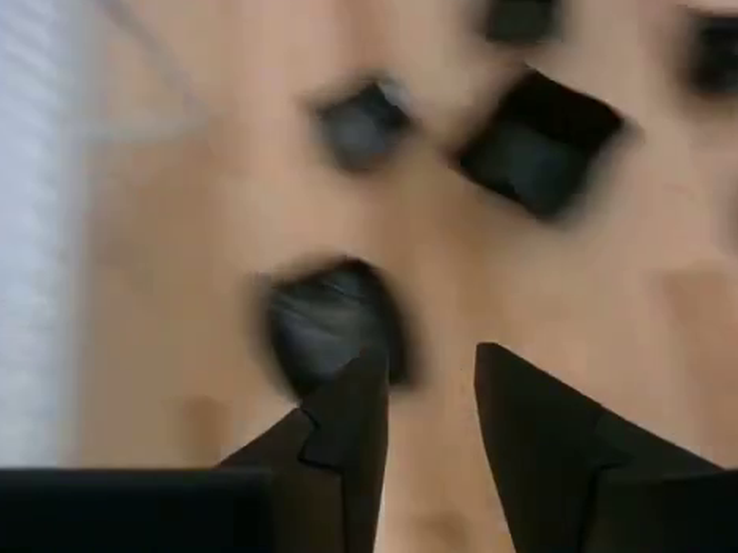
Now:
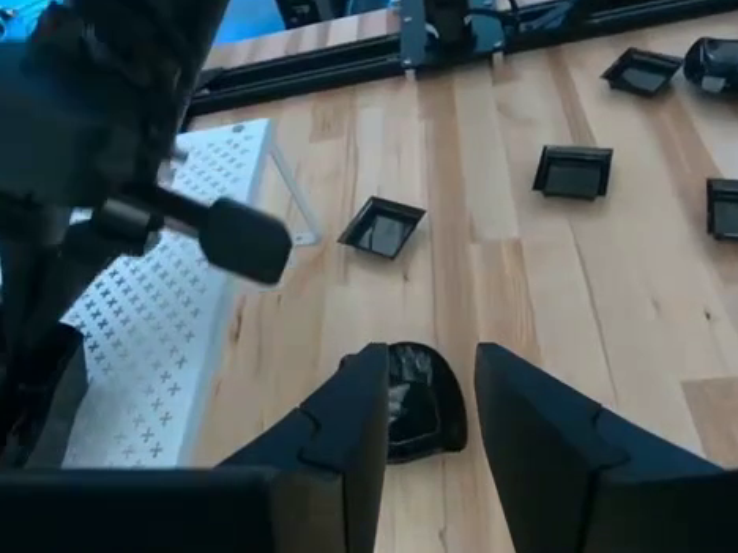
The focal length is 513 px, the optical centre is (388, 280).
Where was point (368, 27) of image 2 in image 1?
out of view
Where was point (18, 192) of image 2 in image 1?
moved
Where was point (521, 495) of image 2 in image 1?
on the gripper
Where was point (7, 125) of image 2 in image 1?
moved
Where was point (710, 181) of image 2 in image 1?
[685, 16]
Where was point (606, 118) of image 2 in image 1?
out of view
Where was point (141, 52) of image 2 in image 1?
moved
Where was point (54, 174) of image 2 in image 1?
moved
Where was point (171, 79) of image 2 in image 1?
moved
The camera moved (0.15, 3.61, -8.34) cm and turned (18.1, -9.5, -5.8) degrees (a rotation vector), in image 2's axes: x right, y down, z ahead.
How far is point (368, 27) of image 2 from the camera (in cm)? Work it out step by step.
Same point in image 1: out of view, so can't triangulate
Depth by eye: about 73.1 cm
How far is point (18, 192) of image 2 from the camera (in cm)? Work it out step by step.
Same point in image 1: it moved, so can't triangulate
Depth by eye: about 18.4 cm
